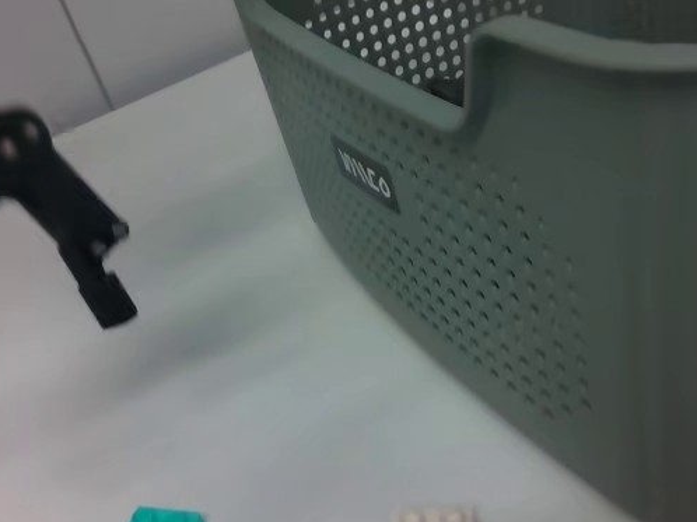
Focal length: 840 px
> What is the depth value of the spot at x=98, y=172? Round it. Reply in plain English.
The spot at x=98, y=172 has a depth from the camera of 67 cm.
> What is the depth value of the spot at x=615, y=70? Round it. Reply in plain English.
The spot at x=615, y=70 has a depth from the camera of 19 cm.
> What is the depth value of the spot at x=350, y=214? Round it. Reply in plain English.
The spot at x=350, y=214 has a depth from the camera of 41 cm.
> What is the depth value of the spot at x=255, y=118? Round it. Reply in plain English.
The spot at x=255, y=118 has a depth from the camera of 67 cm.
